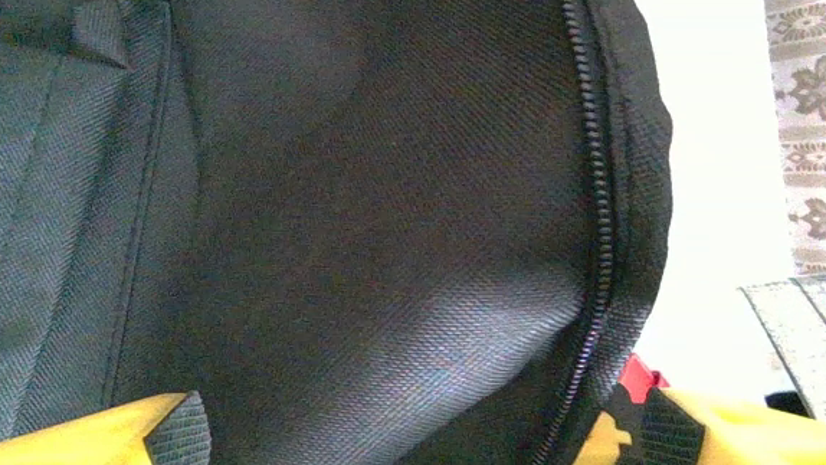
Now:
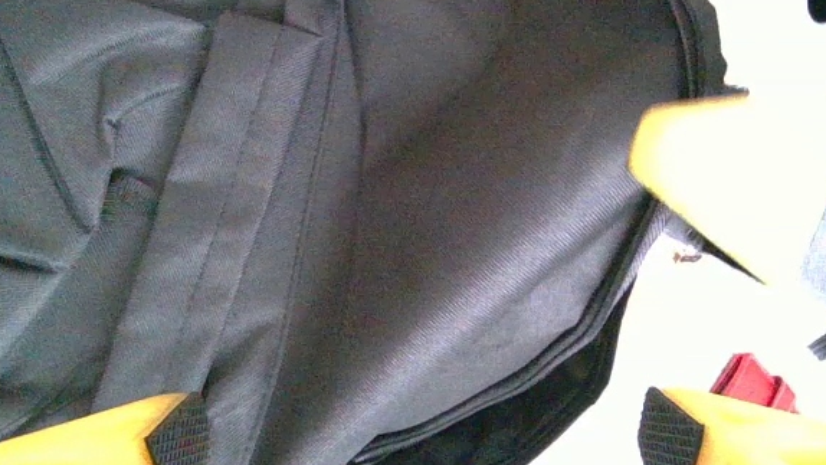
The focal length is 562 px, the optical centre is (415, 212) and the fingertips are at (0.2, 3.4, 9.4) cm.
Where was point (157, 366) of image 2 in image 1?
out of view
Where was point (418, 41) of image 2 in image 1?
[269, 52]
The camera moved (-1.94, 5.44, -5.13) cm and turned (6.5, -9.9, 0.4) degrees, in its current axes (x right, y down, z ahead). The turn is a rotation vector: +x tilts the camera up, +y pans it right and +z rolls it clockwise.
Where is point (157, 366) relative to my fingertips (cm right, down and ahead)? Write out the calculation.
Match in image 1: out of view, so can't triangulate
Depth by eye ≈ 20.7 cm
Right of the camera = (x - centre x) * depth / focal length = (157 - 415) * 20.7 / 562 = -9.5 cm
Down from the camera = (y - centre y) * depth / focal length = (366 - 212) * 20.7 / 562 = 5.7 cm
Offset = (right, down, depth) - fingertips = (-9.5, 5.7, 20.7) - (0.2, 3.4, 9.4) = (-9.7, 2.3, 11.3) cm
Would the fingertips close on that exact spot? no
